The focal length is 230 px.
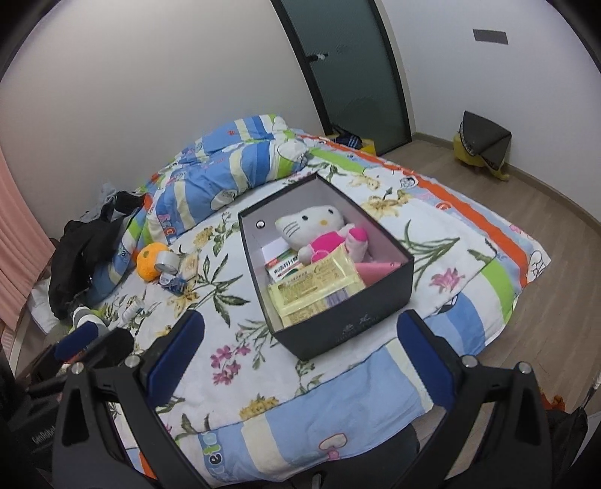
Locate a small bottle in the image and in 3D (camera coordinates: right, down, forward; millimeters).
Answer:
(131,308), at (-540, 202, 562)

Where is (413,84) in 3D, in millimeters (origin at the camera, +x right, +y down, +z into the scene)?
(960, -1381, 1461)

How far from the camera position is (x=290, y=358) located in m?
0.338

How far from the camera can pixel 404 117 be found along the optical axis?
1.715 m

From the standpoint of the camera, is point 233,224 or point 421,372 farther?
point 233,224

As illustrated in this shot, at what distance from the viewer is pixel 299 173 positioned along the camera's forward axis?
2.642ft

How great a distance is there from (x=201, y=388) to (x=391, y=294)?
0.371 metres

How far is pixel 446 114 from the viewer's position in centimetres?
138.6

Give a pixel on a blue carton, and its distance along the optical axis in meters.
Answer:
[174, 283], 0.563 meters

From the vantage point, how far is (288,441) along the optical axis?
0.776ft

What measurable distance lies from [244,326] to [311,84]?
152.9cm

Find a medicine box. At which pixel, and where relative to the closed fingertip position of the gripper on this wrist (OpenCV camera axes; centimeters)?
(284,268), offset (-3.7, 1.1, 33.3)

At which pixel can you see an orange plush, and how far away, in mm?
[150, 259], 649 mm

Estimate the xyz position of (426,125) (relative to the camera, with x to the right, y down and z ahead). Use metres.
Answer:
(1.122, -1.076, 1.663)

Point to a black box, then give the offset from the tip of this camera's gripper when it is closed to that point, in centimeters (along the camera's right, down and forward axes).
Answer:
(375, 291), offset (9.1, 2.3, 14.6)

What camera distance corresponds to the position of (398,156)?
1.732 meters

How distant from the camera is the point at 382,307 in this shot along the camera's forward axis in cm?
30.7

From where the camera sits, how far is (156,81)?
2.898 ft

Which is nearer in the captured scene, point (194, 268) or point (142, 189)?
point (194, 268)

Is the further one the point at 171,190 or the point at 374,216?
the point at 171,190

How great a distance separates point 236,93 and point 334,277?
4.409 feet

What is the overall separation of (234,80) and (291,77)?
0.374 meters

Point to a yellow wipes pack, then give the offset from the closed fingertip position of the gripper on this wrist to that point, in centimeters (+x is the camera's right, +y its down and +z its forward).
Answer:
[315,285], offset (1.9, 2.5, 21.1)
